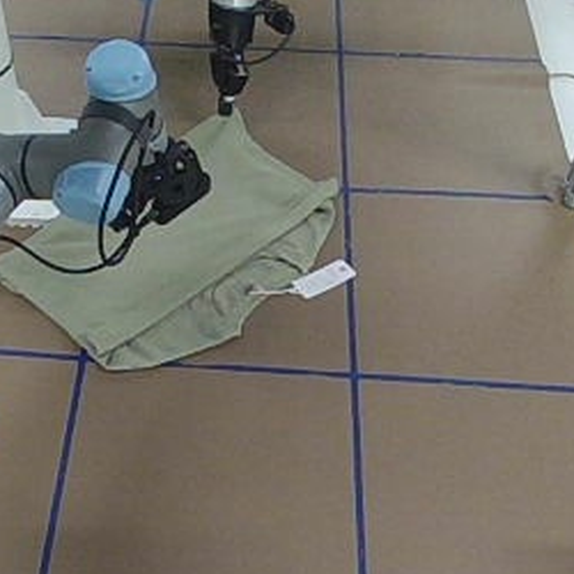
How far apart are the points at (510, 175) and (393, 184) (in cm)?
21.2
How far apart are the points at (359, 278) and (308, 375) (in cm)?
21.4
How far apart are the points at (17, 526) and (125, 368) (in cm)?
27.9
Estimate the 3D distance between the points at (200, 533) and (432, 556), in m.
0.30
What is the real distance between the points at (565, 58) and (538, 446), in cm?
111.2
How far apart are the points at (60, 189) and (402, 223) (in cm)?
71.0
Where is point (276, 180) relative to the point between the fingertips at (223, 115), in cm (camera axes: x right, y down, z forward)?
9.0, 12.6, -4.3
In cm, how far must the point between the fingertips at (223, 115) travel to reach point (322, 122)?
19.2
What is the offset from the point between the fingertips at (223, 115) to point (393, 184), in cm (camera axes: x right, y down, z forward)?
29.4, 13.4, -4.3
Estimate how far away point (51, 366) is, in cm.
124.8
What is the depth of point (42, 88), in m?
1.63
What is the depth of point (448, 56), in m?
1.70
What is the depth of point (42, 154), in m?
0.94
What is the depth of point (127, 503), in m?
1.12
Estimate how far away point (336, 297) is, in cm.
132.0
